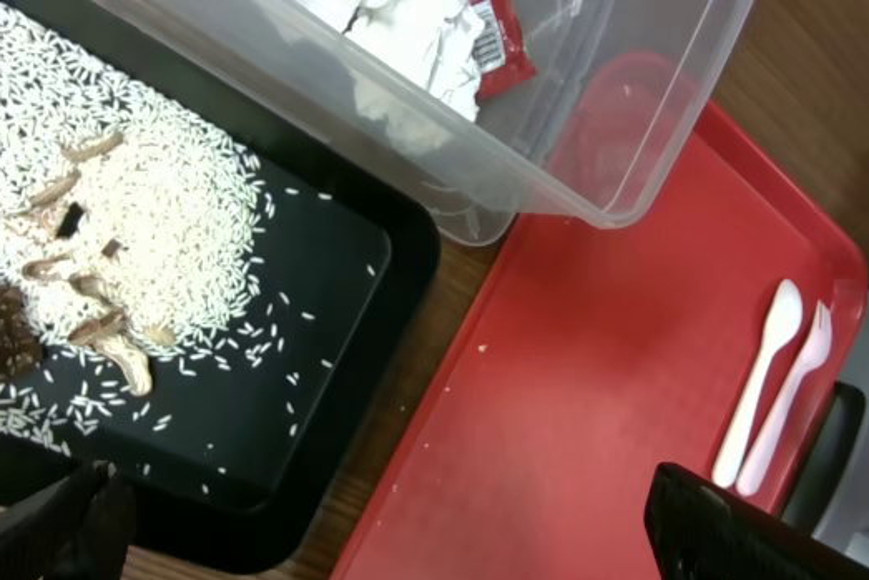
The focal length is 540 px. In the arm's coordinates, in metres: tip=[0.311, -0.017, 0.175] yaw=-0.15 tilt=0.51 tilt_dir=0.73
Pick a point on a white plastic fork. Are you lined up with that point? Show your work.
White plastic fork: pixel (811, 358)
Where the gripper would land: (263, 343)
Error right in the image ≈ 0.400 m
Error up in the image ≈ -0.026 m
Image right, in the arm's axes = (cos(yaw), sin(yaw)) = (cos(-0.15), sin(-0.15)) = (0.989, -0.149)
Image up, in the arm's axes = (-sin(yaw), cos(yaw)) = (0.149, 0.989)
Move = error right × image right + error up × image up = 0.400 × (0.989, -0.149) + (-0.026) × (0.149, 0.989) = (0.392, -0.085) m
New position = tip + move = (0.311, -0.017) + (0.392, -0.085) = (0.703, -0.102) m
Length of the move = √(0.392² + (-0.085)²) = 0.401 m
Lined up (within 0.02 m)? 0.401 ≥ 0.02, so no
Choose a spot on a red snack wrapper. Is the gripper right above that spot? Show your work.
Red snack wrapper: pixel (500, 57)
Where the gripper would land: (263, 343)
Error right in the image ≈ 0.122 m
Error up in the image ≈ 0.150 m
Image right, in the arm's axes = (cos(yaw), sin(yaw)) = (cos(-0.15), sin(-0.15)) = (0.989, -0.149)
Image up, in the arm's axes = (-sin(yaw), cos(yaw)) = (0.149, 0.989)
Move = error right × image right + error up × image up = 0.122 × (0.989, -0.149) + 0.150 × (0.149, 0.989) = (0.143, 0.130) m
New position = tip + move = (0.311, -0.017) + (0.143, 0.130) = (0.454, 0.113) m
Length of the move = √(0.143² + 0.130²) = 0.193 m
Lined up (within 0.02 m)? 0.193 ≥ 0.02, so no
